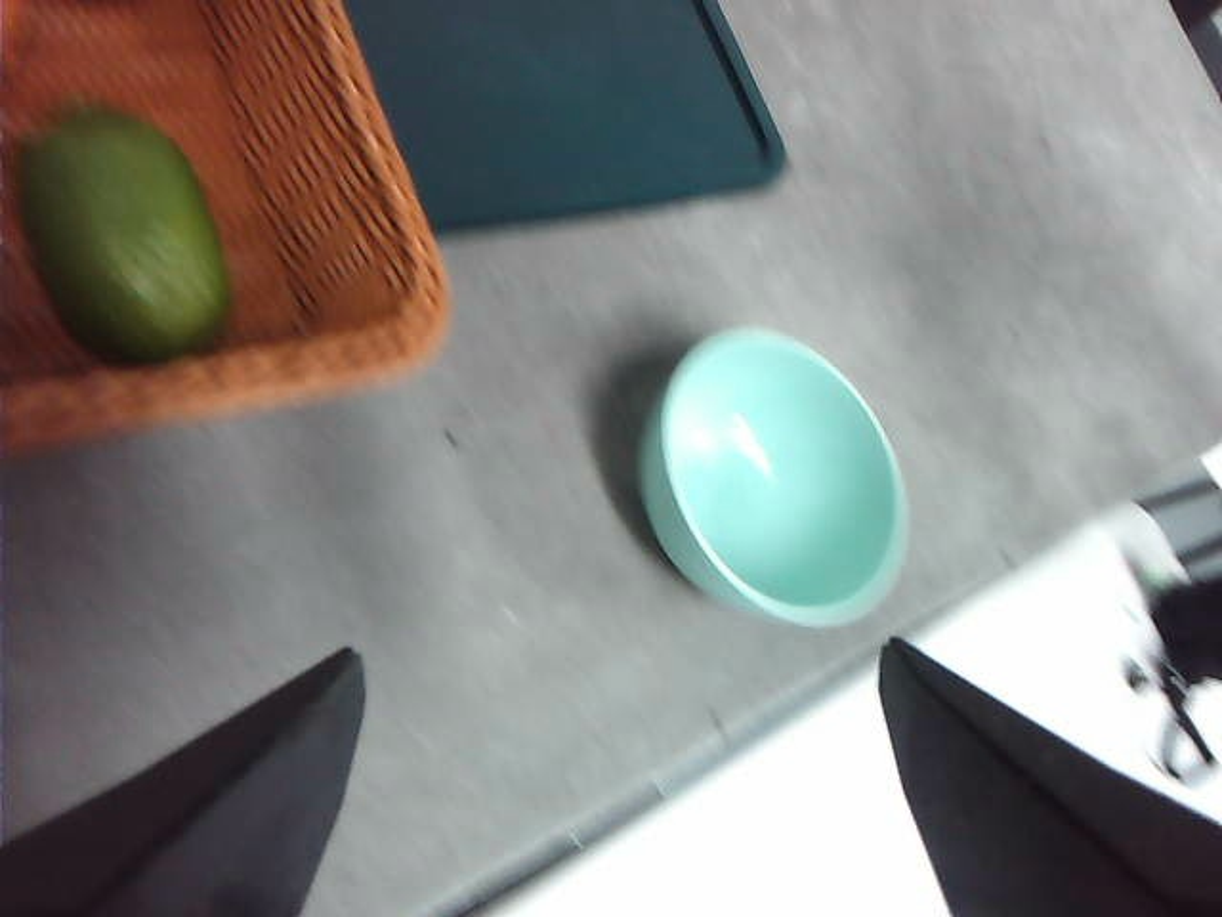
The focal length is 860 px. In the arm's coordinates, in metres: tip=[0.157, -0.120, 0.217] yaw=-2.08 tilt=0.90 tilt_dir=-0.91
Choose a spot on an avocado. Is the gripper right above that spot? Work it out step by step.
Avocado: pixel (125, 234)
Going straight down, the gripper lands at: (359, 788)
Offset right in the image ≈ -0.096 m
Offset up in the image ≈ 0.138 m
Image right, in the arm's axes = (cos(yaw), sin(yaw)) = (cos(-2.08), sin(-2.08)) = (-0.487, -0.873)
Image up, in the arm's axes = (-sin(yaw), cos(yaw)) = (0.873, -0.487)
Move = offset right * image right + offset up * image up = -0.096 * (-0.487, -0.873) + 0.138 * (0.873, -0.487) = (0.167, 0.017) m
Target = tip + move = (0.157, -0.120) + (0.167, 0.017) = (0.324, -0.103) m
Distance to move = sqrt(0.167^2 + 0.017^2) = 0.168 m
Lined up (within 0.02 m)? 0.168 >= 0.02, so no
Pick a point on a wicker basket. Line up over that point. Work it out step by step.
Wicker basket: pixel (335, 213)
Going straight down, the gripper lands at: (359, 788)
Offset right in the image ≈ -0.041 m
Offset up in the image ≈ 0.183 m
Image right, in the arm's axes = (cos(yaw), sin(yaw)) = (cos(-2.08), sin(-2.08)) = (-0.487, -0.873)
Image up, in the arm's axes = (-sin(yaw), cos(yaw)) = (0.873, -0.487)
Move = offset right * image right + offset up * image up = -0.041 * (-0.487, -0.873) + 0.183 * (0.873, -0.487) = (0.180, -0.053) m
Target = tip + move = (0.157, -0.120) + (0.180, -0.053) = (0.337, -0.173) m
Distance to move = sqrt(0.180^2 + (-0.053)^2) = 0.188 m
Lined up before moving (within 0.02 m)? 0.188 >= 0.02, so no
